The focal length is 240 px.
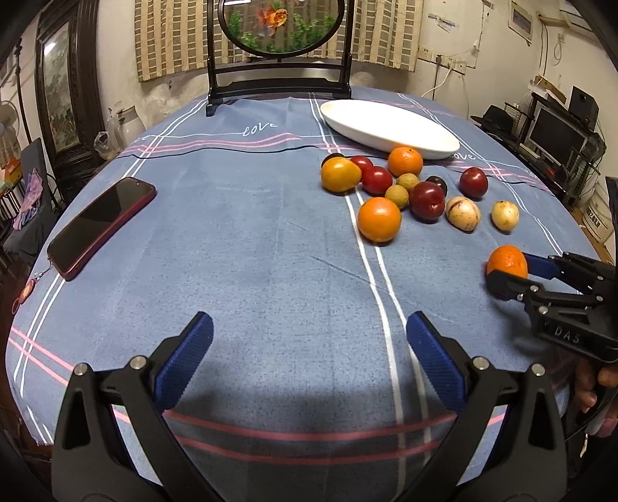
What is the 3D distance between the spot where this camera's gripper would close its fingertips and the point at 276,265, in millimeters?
51

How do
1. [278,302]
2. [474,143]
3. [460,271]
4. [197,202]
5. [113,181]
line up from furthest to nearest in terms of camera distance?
[474,143], [113,181], [197,202], [460,271], [278,302]

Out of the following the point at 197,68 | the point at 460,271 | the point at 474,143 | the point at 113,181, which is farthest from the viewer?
the point at 197,68

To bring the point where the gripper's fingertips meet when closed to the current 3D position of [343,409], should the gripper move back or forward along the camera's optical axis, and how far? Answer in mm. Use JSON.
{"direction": "back", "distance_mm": 31}

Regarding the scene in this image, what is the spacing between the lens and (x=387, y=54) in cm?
79.0

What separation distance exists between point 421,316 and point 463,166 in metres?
0.345

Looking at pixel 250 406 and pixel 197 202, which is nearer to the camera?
pixel 250 406

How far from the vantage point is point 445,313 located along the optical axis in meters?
0.145

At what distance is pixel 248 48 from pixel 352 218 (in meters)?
0.521

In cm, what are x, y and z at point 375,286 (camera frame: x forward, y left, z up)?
(16.1, -4.7, -2.9)

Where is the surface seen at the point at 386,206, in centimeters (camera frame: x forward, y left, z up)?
(18.0, -6.1, 3.0)

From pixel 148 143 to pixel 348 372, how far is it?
1.458 feet

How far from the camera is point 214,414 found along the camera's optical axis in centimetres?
9.5

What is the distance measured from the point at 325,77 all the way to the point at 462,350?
4.240 feet

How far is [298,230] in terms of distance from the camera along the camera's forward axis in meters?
0.199

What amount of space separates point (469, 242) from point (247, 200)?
228mm

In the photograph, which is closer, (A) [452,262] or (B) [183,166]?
(A) [452,262]

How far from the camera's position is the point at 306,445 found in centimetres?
8.5

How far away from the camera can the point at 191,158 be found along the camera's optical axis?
0.291 m

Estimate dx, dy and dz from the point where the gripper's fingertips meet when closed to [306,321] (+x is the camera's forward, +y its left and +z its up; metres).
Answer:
(0.010, 0.001, -0.012)

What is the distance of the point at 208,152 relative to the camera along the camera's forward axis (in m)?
0.300

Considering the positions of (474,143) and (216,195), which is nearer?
(216,195)

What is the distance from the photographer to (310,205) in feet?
0.738

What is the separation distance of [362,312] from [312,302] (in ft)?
0.106

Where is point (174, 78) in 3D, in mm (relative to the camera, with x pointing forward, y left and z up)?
(889, 726, 900)

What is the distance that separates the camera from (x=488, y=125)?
3.046 ft

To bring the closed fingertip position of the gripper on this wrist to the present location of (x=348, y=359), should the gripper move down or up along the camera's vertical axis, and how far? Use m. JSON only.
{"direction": "down", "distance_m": 0.030}
